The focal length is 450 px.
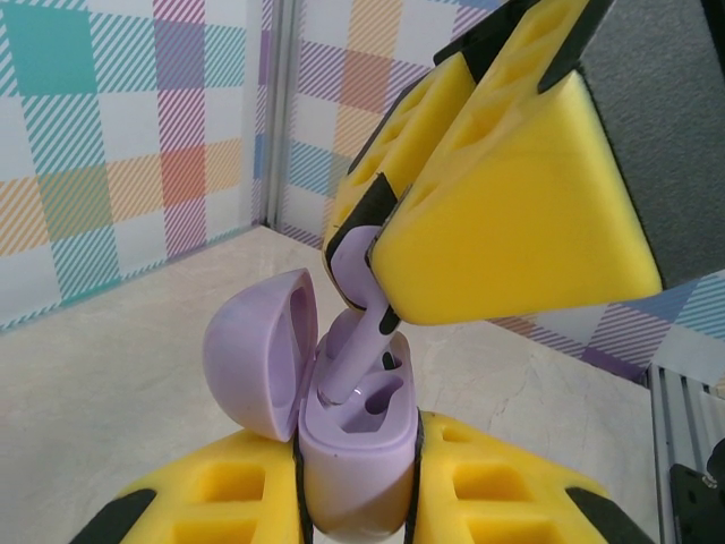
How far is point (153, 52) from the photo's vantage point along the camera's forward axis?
596mm

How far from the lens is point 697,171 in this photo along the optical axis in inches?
2.58

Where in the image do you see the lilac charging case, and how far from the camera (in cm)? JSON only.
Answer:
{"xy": [354, 436], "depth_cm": 6.8}

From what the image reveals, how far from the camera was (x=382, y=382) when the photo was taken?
3.24 inches

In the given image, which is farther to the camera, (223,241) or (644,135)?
(223,241)

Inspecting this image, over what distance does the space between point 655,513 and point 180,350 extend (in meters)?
0.548

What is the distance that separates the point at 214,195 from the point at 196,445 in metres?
0.487

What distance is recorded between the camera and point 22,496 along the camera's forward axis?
36.3 centimetres

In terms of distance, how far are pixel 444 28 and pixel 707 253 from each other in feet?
2.307

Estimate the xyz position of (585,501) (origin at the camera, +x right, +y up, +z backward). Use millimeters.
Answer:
(30, -30, -57)

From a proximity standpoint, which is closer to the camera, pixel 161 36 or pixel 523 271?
pixel 523 271

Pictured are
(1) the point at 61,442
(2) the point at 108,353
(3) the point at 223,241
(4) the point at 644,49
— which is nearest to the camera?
(4) the point at 644,49

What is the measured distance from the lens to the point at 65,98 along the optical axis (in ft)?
1.700

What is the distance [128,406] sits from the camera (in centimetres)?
45.8

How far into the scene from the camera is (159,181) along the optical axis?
0.678 metres

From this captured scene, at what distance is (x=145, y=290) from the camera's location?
63.5cm

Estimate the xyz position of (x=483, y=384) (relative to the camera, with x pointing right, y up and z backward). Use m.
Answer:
(0.166, -0.145, -0.579)

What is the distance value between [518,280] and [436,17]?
71.7 centimetres
